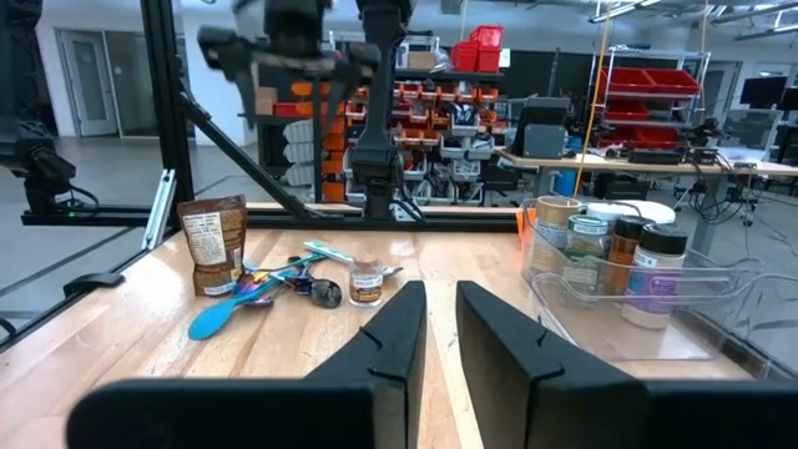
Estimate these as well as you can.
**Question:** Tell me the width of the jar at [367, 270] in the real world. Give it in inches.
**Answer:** About 1.5 in.

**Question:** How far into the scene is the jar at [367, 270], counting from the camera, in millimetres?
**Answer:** About 483 mm.

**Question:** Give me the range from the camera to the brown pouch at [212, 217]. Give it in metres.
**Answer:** About 0.467 m.

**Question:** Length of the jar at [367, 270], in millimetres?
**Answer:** About 55 mm.

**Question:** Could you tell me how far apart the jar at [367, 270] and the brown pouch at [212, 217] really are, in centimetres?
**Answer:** About 18.9 cm.

